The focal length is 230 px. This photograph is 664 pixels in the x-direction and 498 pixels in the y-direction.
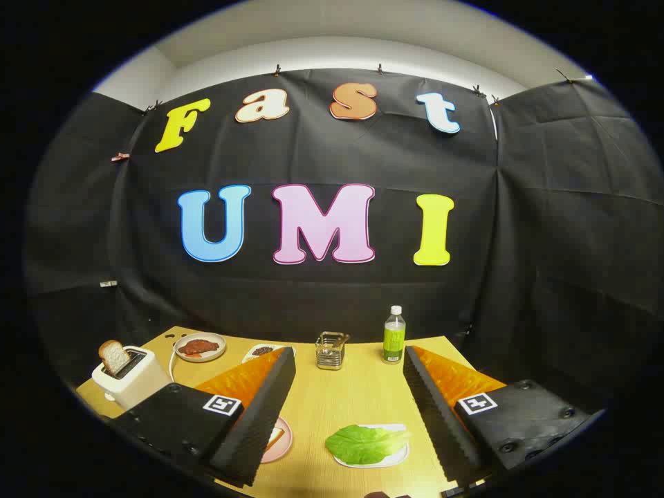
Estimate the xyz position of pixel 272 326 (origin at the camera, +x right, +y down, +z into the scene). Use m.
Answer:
(-0.246, 0.349, 0.840)

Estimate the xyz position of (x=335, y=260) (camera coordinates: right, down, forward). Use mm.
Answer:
(11, 48, 828)

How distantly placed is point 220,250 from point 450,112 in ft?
4.22

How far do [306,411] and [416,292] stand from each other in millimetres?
653

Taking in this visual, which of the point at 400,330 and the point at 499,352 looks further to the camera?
the point at 499,352

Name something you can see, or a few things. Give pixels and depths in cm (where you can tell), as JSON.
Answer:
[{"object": "green bottle", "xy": [394, 335], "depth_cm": 57.7}, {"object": "pink plate", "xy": [280, 440]}, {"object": "white toaster", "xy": [134, 377]}, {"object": "leafy greens", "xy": [362, 444]}, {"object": "metal wire holder", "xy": [330, 351]}, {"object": "bread slice", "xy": [113, 356]}]

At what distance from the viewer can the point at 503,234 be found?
2.633 feet

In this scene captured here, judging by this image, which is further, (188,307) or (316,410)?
(188,307)

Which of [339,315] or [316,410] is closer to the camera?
[316,410]

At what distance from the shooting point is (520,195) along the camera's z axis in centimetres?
73.2

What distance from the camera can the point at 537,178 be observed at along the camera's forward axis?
641mm

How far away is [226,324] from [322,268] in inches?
19.86

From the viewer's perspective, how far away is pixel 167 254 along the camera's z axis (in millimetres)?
822

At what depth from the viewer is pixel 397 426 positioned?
0.32m

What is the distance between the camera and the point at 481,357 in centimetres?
79.2

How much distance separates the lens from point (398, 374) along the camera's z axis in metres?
0.54

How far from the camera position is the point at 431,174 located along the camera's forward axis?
0.83 meters

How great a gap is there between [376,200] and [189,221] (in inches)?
30.02
